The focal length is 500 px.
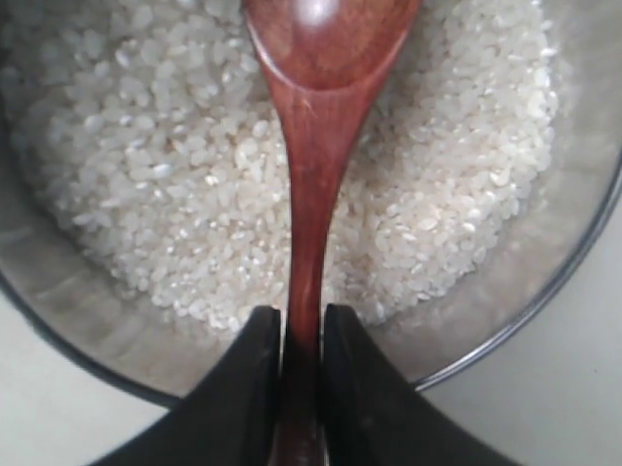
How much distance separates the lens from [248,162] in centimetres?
12.9

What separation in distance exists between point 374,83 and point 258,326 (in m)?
0.05

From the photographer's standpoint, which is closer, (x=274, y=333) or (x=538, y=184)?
(x=274, y=333)

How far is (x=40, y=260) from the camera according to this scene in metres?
0.10

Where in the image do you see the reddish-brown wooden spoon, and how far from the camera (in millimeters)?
[318,140], 95 millimeters

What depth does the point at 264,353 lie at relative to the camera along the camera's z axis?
0.303 feet

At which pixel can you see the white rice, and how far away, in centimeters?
(167, 180), 12.1 centimeters

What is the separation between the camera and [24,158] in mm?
105

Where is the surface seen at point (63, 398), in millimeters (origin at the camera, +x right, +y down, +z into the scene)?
(-91, 61, 186)

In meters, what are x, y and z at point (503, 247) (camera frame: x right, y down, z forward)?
(0.055, 0.004, 0.143)

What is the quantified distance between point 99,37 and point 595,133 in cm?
11.7

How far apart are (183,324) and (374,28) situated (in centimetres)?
8.8

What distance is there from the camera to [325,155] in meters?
0.10

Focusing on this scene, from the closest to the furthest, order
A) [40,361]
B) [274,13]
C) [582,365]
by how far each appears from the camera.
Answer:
[274,13]
[40,361]
[582,365]

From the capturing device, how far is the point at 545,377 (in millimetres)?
231

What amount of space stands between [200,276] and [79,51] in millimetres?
61

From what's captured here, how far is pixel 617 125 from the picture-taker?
0.386 feet

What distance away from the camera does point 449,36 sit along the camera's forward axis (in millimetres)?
127

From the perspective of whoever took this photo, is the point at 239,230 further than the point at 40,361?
No
